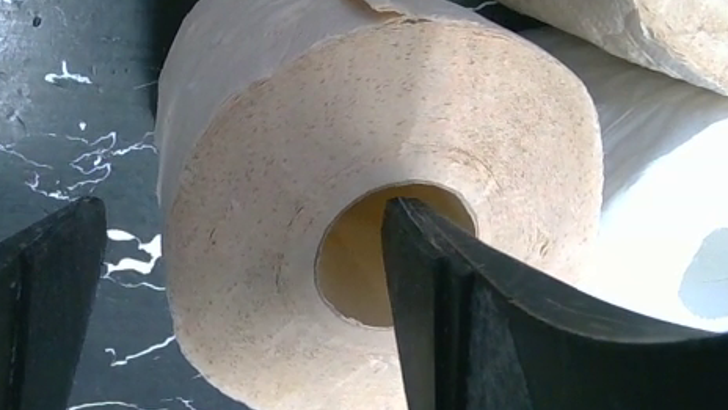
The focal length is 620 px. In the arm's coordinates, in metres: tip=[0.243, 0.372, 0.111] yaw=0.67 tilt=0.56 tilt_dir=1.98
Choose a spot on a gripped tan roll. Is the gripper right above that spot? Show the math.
Gripped tan roll: pixel (330, 90)
Going straight down, the gripper lands at: (243, 208)
Error right in the image ≈ 0.015 m
Error up in the image ≈ 0.034 m
Image right, in the arm's axes = (cos(yaw), sin(yaw)) = (cos(0.67), sin(0.67)) = (0.784, 0.621)
Image up, in the arm's axes = (-sin(yaw), cos(yaw)) = (-0.621, 0.784)
Move = error right * image right + error up * image up = 0.015 * (0.784, 0.621) + 0.034 * (-0.621, 0.784) = (-0.009, 0.036) m
Target = tip + move = (0.243, 0.372) + (-0.009, 0.036) = (0.234, 0.408) m
Length of the move = sqrt((-0.009)^2 + 0.036^2) = 0.037 m
Lined up (within 0.02 m)? 0.037 >= 0.02, so no
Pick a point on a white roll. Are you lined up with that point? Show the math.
White roll: pixel (686, 250)
Going straight down, the gripper lands at: (243, 208)
Error right in the image ≈ 0.122 m
Error up in the image ≈ -0.017 m
Image right, in the arm's axes = (cos(yaw), sin(yaw)) = (cos(0.67), sin(0.67)) = (0.784, 0.621)
Image up, in the arm's axes = (-sin(yaw), cos(yaw)) = (-0.621, 0.784)
Move = error right * image right + error up * image up = 0.122 * (0.784, 0.621) + (-0.017) * (-0.621, 0.784) = (0.106, 0.062) m
Target = tip + move = (0.243, 0.372) + (0.106, 0.062) = (0.349, 0.434) m
Length of the move = sqrt(0.106^2 + 0.062^2) = 0.123 m
Lined up (within 0.02 m)? 0.123 >= 0.02, so no
